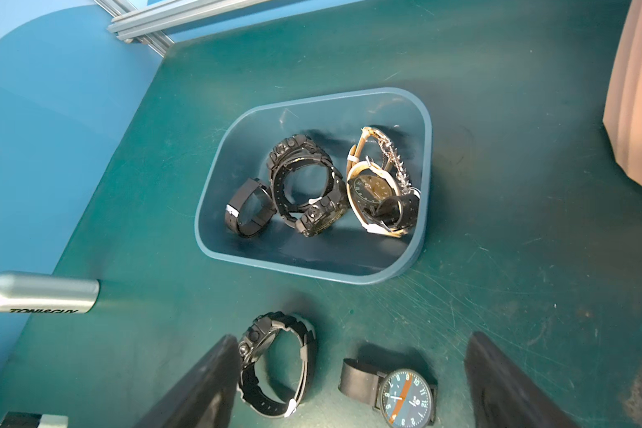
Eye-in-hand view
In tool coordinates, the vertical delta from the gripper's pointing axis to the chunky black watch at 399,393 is 13 cm down.
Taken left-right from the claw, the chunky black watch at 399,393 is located 4 cm right.
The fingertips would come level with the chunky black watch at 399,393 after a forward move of 6 cm.
